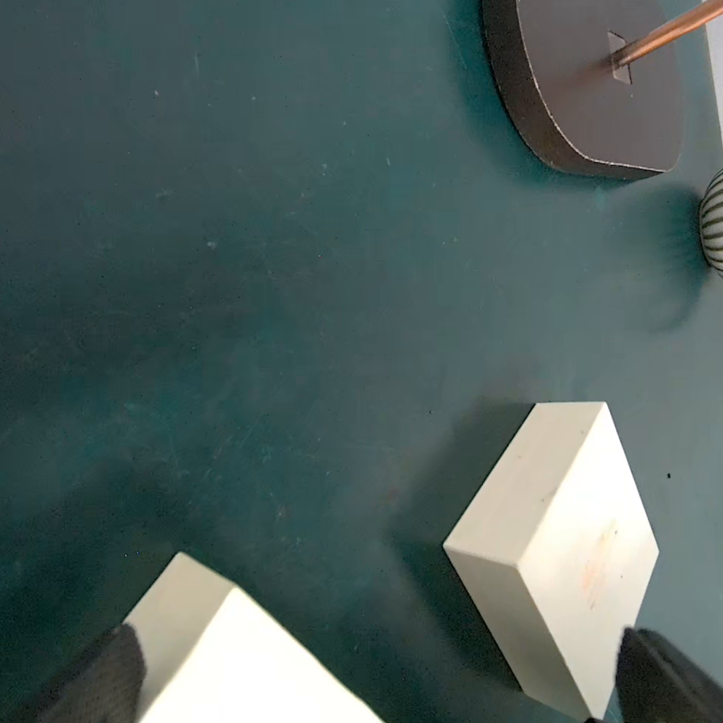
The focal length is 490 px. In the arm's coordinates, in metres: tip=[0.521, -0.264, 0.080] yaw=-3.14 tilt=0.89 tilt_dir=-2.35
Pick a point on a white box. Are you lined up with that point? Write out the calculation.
White box: pixel (249, 716)
Where the gripper would land if lowered straight down: (241, 591)
Gap right in the image ≈ -0.014 m
Gap up in the image ≈ -0.015 m
Image right, in the arm's axes = (cos(yaw), sin(yaw)) = (cos(-3.14), sin(-3.14)) = (-1.000, -0.002)
Image up, in the arm's axes = (-sin(yaw), cos(yaw)) = (0.002, -1.000)
Move = gap right × image right + gap up × image up = -0.014 × (-1.000, -0.002) + (-0.015) × (0.002, -1.000) = (0.014, 0.015) m
New position = tip + move = (0.521, -0.264) + (0.014, 0.015) = (0.535, -0.249) m
Length of the move = √(0.014² + 0.015²) = 0.021 m
Lined up (within 0.02 m)? 0.021 ≥ 0.02, so no
